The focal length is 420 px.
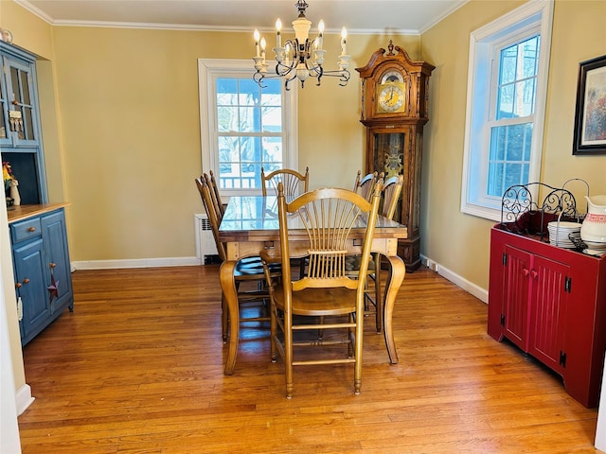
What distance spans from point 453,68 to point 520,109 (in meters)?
0.90

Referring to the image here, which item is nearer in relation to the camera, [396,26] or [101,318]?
[101,318]

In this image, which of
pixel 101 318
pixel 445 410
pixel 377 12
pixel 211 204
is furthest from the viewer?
pixel 377 12

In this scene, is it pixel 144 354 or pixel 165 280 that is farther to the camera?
pixel 165 280

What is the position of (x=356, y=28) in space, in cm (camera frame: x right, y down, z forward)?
(56, -208, 436)

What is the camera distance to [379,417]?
77.0 inches

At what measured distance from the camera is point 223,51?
4.33 meters

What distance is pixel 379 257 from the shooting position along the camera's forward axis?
2.73 meters

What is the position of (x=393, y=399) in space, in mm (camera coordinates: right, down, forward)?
(456, 871, 2096)

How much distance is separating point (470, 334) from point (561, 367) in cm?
72

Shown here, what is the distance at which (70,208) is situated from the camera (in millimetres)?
4426

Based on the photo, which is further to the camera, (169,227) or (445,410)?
(169,227)

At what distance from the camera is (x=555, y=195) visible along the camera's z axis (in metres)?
2.61

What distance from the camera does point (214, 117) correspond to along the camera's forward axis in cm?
446

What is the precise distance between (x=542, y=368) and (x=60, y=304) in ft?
10.7

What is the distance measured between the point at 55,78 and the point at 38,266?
2331mm

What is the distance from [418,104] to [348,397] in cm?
293

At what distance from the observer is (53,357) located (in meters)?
2.56

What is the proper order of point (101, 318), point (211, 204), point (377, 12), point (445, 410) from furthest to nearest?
point (377, 12) → point (101, 318) → point (211, 204) → point (445, 410)

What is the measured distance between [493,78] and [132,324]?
11.4 ft

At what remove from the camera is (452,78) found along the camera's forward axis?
386 cm

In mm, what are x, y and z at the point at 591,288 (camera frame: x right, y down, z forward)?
(1330, 282, 1918)

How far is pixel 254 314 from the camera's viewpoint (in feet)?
10.5
